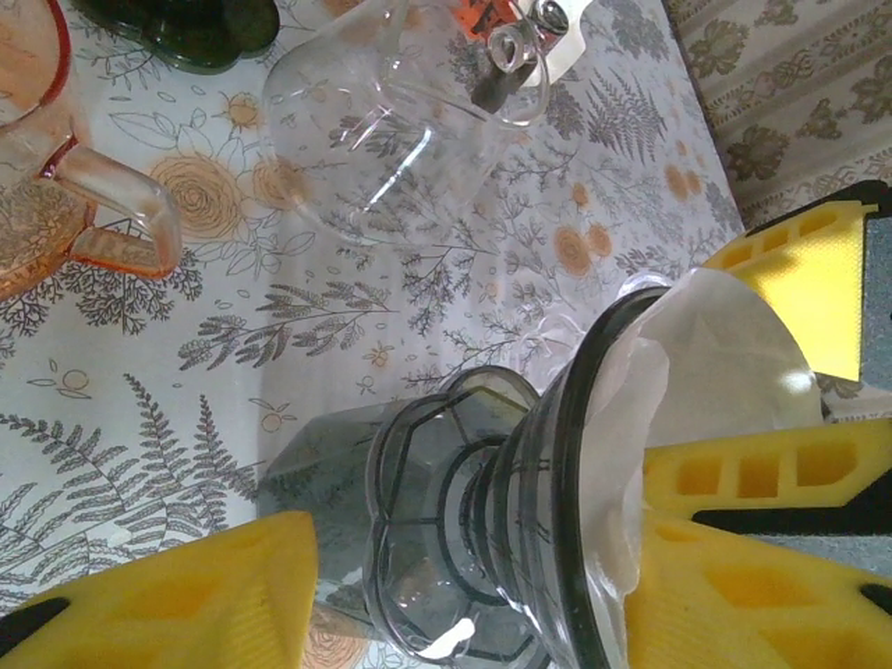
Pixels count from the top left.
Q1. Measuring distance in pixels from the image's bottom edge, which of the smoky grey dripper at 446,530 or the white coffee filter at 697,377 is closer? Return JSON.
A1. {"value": "the smoky grey dripper"}

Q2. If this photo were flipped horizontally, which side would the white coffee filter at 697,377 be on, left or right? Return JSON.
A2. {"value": "left"}

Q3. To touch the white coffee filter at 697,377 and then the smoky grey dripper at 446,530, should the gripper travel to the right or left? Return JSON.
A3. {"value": "left"}

